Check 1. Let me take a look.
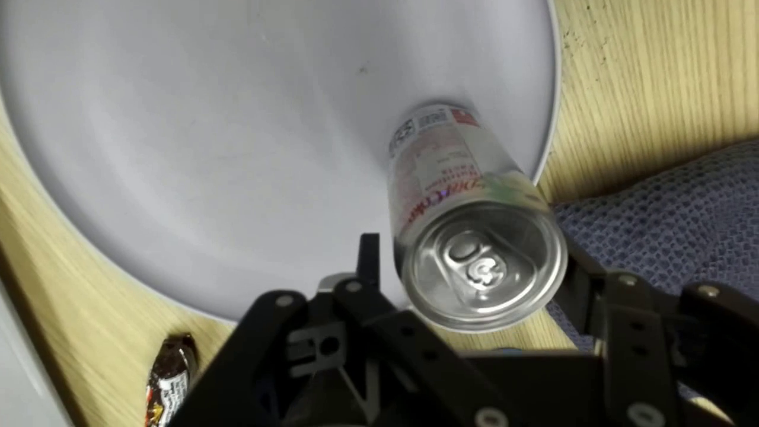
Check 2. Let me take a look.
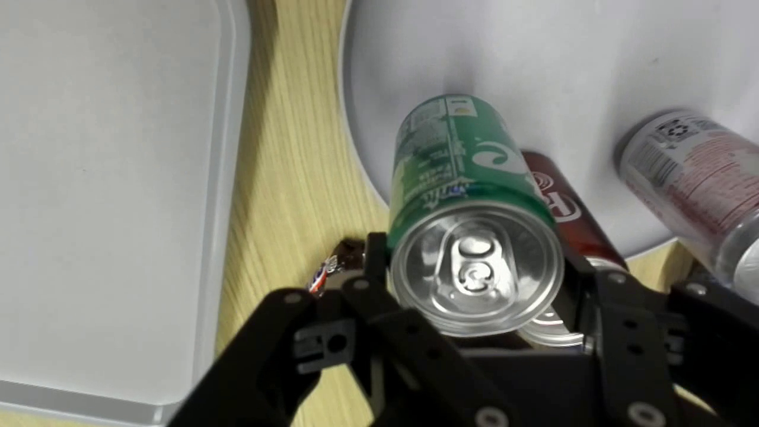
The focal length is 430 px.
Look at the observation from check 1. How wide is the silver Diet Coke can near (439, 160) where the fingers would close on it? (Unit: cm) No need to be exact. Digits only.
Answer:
5
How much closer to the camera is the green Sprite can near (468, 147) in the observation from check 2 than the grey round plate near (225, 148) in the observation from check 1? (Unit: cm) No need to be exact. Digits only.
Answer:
7
